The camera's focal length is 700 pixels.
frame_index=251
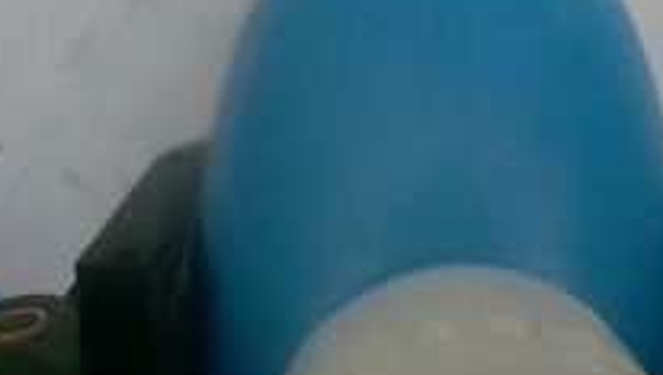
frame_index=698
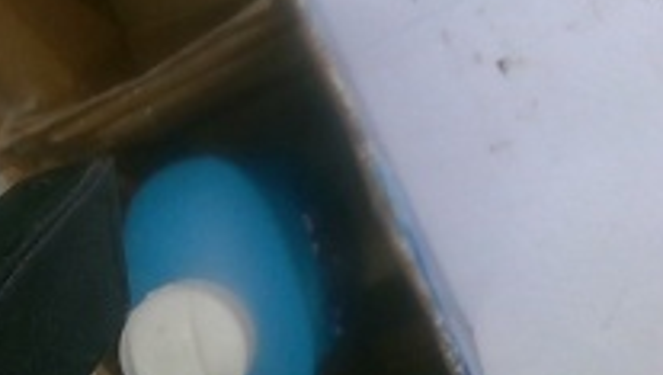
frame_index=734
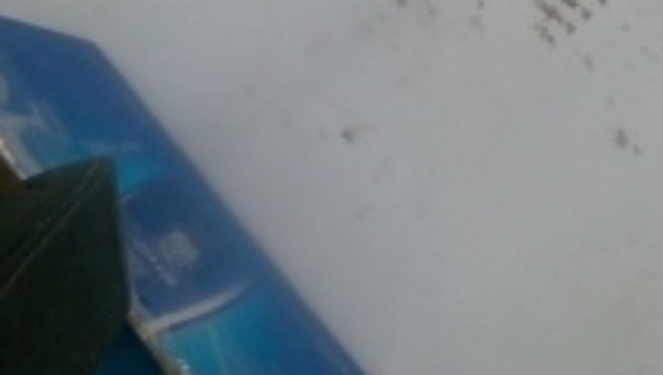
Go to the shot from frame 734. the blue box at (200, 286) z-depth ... 0.27 m.
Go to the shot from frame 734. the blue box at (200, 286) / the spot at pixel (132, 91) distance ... 0.15 m.
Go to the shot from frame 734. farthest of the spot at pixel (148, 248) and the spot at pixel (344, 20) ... The spot at pixel (344, 20).
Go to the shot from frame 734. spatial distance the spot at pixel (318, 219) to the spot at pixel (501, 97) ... 0.12 m.
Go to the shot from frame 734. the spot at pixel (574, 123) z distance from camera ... 0.36 m.
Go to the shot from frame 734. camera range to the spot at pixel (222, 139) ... 0.38 m.
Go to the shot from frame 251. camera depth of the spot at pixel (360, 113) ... 0.08 m.
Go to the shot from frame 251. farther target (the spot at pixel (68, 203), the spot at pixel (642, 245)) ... The spot at pixel (68, 203).
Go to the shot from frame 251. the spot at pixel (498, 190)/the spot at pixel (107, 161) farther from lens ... The spot at pixel (107, 161).
